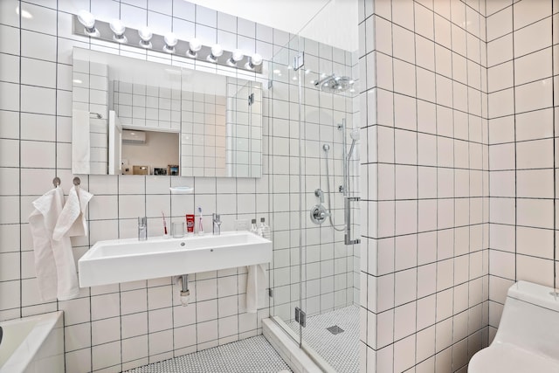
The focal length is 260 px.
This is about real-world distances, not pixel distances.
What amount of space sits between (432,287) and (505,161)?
835 mm

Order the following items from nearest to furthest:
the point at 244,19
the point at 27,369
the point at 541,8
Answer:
the point at 27,369 → the point at 541,8 → the point at 244,19

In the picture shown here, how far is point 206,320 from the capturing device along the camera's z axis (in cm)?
191

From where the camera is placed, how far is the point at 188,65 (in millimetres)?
1883

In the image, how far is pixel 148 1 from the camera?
69.0 inches

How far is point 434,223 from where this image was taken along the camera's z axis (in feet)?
4.11

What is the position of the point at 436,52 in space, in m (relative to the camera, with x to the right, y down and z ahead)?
(0.76, -0.65, 1.27)

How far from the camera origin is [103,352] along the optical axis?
1637 mm

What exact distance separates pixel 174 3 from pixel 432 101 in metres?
1.79

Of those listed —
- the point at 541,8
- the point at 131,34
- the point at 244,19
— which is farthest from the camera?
the point at 244,19

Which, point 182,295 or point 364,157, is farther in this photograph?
point 182,295

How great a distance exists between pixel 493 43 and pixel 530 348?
1582 mm

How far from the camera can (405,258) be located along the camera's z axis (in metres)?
1.15

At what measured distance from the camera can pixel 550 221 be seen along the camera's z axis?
1292mm

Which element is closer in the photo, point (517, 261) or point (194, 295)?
point (517, 261)

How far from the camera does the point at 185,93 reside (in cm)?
185

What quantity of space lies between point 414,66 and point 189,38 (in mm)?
1517

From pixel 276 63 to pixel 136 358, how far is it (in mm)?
2339

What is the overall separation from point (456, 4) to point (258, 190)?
164 cm

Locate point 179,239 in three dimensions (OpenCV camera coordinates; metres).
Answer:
(-0.66, 0.35, 1.72)

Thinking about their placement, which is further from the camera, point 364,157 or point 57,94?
point 57,94

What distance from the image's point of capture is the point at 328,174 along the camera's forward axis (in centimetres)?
165

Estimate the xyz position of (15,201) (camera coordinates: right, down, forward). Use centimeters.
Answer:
(-146, 8, 145)
